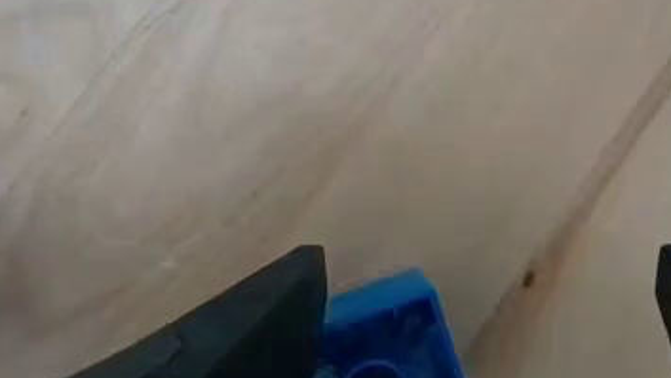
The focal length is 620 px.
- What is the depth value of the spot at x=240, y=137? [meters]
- 0.126 m
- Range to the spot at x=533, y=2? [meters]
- 0.126 m
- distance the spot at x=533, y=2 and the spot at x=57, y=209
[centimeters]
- 10.4 cm
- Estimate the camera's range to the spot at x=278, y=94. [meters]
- 0.126 m
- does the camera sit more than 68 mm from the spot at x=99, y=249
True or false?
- true
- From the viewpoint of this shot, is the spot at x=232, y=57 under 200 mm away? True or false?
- true
